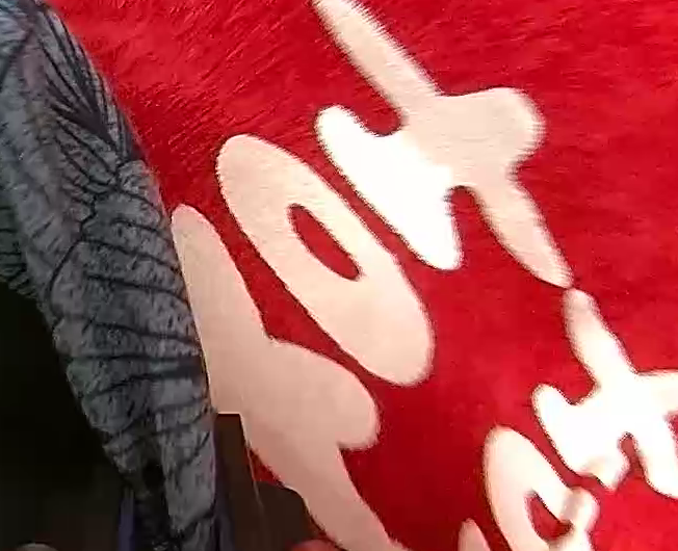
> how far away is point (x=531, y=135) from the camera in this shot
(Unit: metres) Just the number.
0.272
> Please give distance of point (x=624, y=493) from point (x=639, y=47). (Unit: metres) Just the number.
0.278
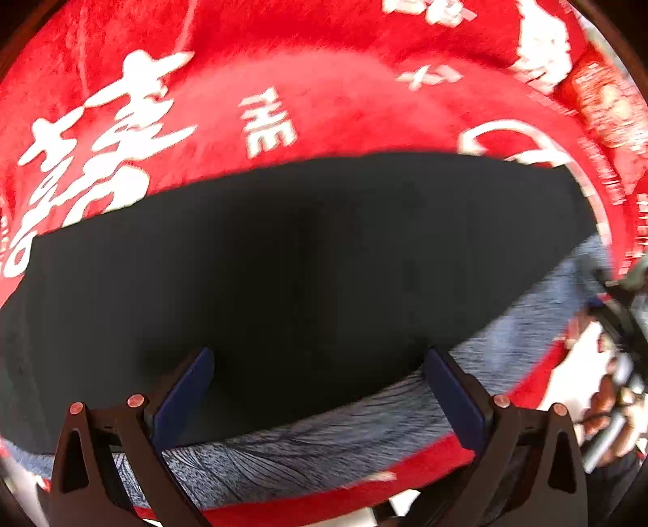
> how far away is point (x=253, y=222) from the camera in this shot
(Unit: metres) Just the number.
0.122
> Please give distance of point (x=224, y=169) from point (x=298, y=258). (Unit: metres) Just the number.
0.087
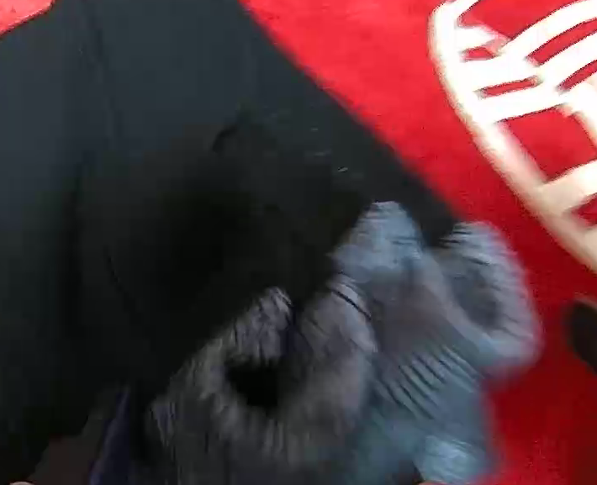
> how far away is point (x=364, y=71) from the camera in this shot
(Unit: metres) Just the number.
0.253
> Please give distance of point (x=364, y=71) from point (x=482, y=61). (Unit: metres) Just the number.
0.079
